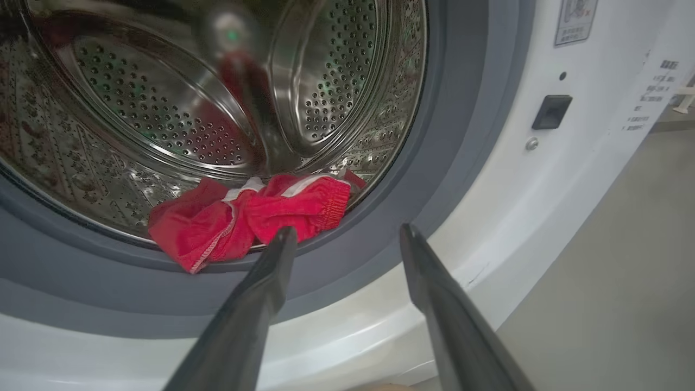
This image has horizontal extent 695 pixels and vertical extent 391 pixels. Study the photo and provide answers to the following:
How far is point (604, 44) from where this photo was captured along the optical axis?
0.15 meters

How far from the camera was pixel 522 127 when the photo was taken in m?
0.17

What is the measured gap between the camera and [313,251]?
0.25m

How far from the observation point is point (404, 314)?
276mm

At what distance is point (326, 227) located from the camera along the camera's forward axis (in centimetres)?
25.4

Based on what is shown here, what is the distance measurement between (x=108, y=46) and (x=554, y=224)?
0.61 m

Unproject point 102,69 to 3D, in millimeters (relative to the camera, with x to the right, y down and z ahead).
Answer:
(-374, -220, 382)

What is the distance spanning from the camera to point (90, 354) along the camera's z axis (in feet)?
0.61

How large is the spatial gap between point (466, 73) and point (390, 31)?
1.063 feet

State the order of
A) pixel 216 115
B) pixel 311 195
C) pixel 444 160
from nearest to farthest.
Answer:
pixel 444 160 → pixel 311 195 → pixel 216 115

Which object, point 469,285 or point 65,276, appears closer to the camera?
point 65,276

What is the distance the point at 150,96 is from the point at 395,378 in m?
0.59

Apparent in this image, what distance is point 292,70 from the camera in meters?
0.43

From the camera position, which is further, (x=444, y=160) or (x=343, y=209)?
(x=343, y=209)

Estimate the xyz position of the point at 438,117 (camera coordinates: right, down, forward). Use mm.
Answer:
(62, -65, 179)

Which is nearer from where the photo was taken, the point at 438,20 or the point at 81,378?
the point at 438,20

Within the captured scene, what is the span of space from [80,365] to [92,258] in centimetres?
8.3

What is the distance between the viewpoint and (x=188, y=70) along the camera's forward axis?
409 mm

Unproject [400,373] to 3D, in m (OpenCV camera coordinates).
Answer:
(0.076, 0.232, 0.378)

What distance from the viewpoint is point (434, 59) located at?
166 millimetres

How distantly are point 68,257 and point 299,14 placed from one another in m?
0.40

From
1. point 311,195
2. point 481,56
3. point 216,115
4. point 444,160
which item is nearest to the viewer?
point 481,56

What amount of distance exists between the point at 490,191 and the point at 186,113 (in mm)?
489
